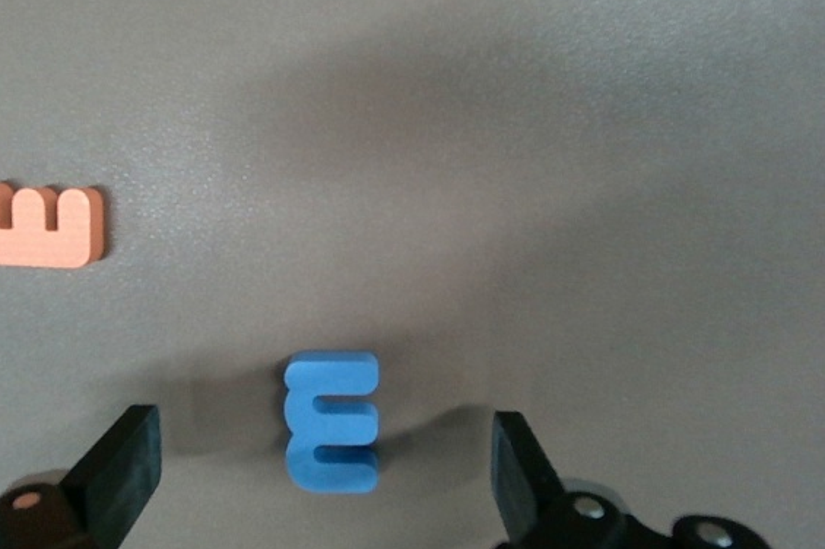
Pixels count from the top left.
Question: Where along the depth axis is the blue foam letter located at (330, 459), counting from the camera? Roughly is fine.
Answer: Approx. 15 cm.

